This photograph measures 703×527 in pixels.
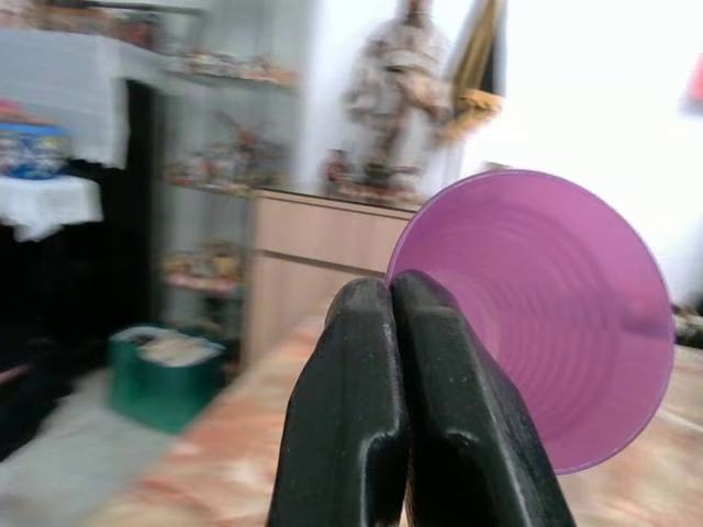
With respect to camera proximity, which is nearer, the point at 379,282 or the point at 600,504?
the point at 379,282

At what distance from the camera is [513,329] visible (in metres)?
0.154

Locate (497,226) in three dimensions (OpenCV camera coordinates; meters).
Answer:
(0.046, -0.013, 0.143)

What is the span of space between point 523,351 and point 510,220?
0.046 m

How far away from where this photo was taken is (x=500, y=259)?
149 mm

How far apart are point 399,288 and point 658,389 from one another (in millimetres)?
73

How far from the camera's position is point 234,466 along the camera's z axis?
399 millimetres

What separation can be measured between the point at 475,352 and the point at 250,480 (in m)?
0.377

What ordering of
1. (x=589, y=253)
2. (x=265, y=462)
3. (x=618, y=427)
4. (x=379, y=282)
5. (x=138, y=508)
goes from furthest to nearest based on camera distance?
(x=265, y=462), (x=138, y=508), (x=589, y=253), (x=618, y=427), (x=379, y=282)

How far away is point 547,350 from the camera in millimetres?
146

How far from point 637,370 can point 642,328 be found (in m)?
0.012

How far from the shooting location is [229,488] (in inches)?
14.70

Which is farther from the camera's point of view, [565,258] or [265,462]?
[265,462]

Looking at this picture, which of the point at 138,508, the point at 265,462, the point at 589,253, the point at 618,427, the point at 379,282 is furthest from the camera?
the point at 265,462

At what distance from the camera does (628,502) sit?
0.434 metres

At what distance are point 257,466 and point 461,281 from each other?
32.7cm

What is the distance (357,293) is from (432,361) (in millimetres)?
23

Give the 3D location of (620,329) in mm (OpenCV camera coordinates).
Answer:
(76, 17, 128)

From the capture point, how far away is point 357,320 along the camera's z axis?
0.071m

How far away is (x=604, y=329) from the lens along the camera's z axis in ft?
0.435

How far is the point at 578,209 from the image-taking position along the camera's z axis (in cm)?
12.9

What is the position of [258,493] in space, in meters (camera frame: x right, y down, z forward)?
(-0.079, 0.186, 0.372)

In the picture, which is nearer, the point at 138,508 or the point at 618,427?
the point at 618,427
